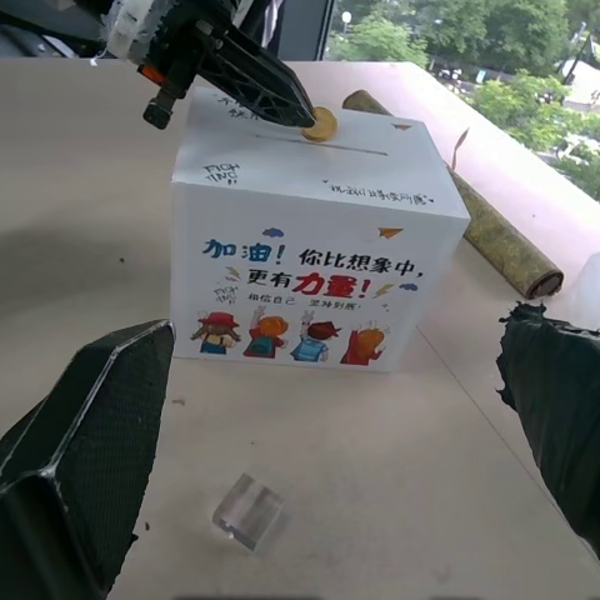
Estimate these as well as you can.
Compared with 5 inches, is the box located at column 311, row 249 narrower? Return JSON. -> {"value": false}
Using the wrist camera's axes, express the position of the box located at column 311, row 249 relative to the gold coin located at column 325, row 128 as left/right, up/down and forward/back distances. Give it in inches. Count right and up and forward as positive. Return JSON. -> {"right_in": -0.4, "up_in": -3.3, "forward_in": -0.9}
